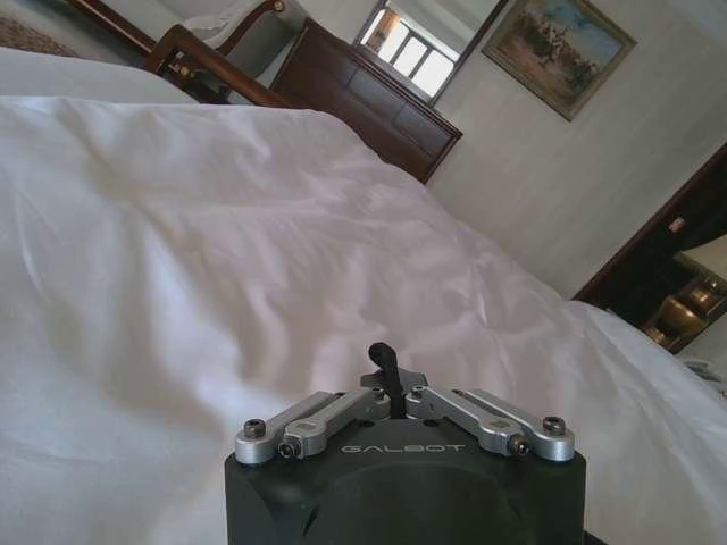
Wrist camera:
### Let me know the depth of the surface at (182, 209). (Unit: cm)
Around 32.7 centimeters

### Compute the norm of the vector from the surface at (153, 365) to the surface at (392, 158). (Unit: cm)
Around 279.8 centimeters

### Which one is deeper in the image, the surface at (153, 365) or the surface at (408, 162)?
The surface at (408, 162)

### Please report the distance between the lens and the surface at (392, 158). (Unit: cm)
Around 286.7 centimeters

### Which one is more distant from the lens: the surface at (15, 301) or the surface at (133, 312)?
The surface at (133, 312)

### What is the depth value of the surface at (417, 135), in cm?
Around 281.3 centimeters

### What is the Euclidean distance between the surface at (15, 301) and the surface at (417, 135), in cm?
Around 283.4 centimeters

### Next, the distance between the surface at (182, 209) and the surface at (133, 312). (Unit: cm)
Around 13.6 centimeters

